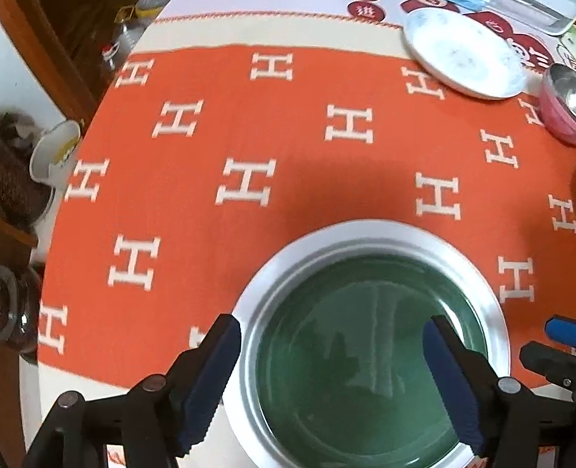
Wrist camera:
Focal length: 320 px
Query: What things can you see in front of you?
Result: I can see an orange cloth with a white pattern, a round dark green item with a pale rim, a small white dish, part of a pink item, part of a blue item, and my black gripper fingers.
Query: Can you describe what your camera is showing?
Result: My two black gripper fingers reach over a round dark green item with a pale rim, resting on an orange cloth with white H-shaped marks, with a small white dish and other items toward the far right.
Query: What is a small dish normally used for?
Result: Holding or serving food.
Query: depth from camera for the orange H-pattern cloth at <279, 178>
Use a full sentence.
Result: Seen from the camera, the orange H-pattern cloth at <279, 178> lies at a depth of 10.4 in.
